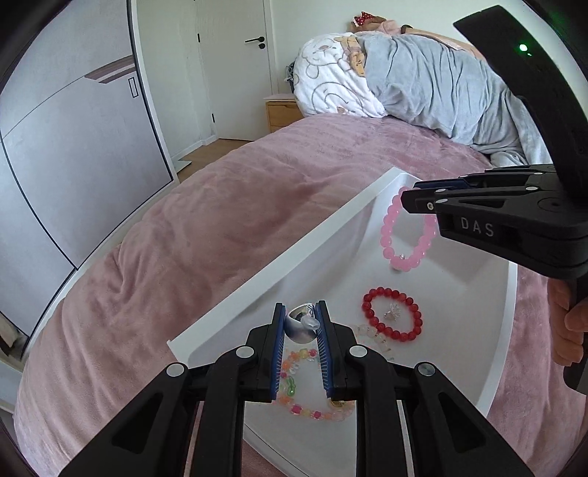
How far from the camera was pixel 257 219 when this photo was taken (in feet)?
1.000

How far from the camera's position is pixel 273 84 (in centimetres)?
140.9

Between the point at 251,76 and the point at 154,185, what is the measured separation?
1.178 m

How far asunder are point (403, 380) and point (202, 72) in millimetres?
2534

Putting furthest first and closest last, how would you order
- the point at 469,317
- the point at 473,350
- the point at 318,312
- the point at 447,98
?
the point at 447,98, the point at 469,317, the point at 473,350, the point at 318,312

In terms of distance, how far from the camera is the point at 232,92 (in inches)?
63.48

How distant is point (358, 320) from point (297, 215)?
6.86 inches

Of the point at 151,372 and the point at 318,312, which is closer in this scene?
the point at 318,312

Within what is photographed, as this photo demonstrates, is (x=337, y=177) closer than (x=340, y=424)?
No

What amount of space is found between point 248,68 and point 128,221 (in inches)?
59.29

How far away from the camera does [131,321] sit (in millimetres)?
207

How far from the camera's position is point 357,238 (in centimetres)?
22.3

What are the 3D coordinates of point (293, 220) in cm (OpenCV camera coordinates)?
(-0.5, -4.6, 31.8)

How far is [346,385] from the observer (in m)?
0.063

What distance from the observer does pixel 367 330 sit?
21.6 cm

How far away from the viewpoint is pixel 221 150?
1.904 meters

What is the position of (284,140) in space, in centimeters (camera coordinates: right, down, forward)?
(-2.7, -26.4, 48.1)
